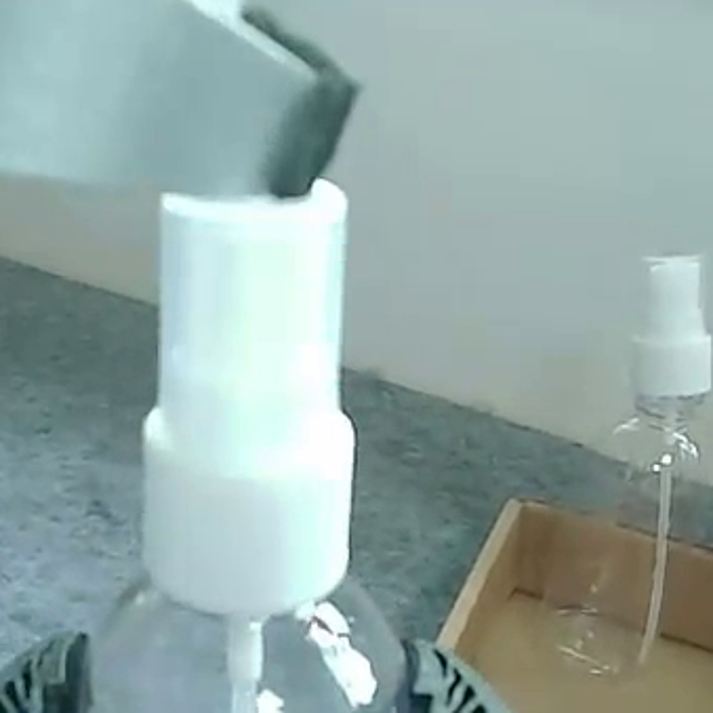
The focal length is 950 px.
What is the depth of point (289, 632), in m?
0.106
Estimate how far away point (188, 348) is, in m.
0.093
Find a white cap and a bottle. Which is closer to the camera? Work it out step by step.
White cap: pixel (247, 432), depth ≈ 9.5 cm
Bottle: pixel (602, 579), depth ≈ 35.5 cm
Compare the depths: 9.5 < 35.5
Closer to the camera: white cap
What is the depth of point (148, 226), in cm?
58.4
